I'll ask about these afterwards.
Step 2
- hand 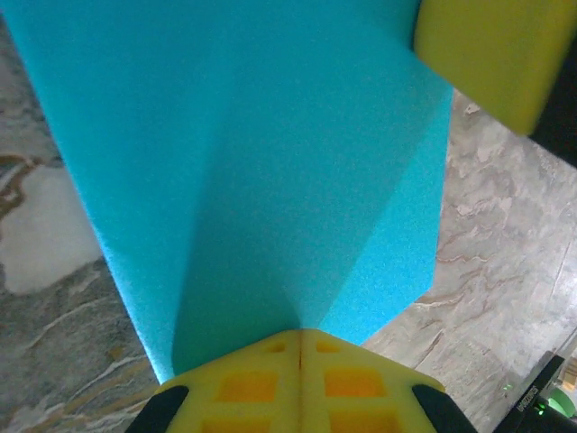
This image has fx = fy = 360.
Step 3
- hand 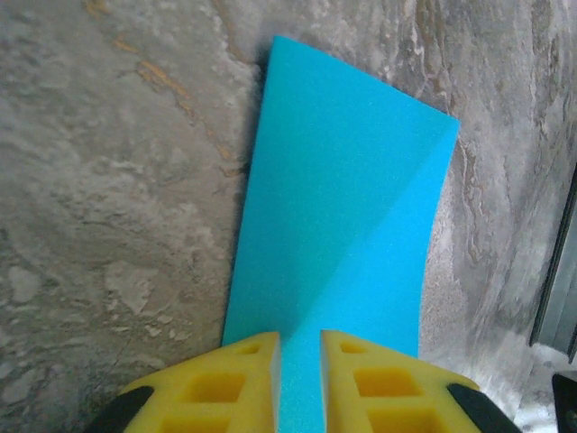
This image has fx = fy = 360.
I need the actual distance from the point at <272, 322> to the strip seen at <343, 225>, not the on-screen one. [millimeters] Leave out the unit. 33
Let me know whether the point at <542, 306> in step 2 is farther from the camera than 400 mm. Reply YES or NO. NO
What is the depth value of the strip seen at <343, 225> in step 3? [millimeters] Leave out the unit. 101
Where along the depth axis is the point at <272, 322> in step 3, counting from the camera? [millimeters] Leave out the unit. 91
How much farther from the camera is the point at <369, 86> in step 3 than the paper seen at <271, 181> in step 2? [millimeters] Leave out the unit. 25
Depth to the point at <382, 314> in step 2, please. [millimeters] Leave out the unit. 116
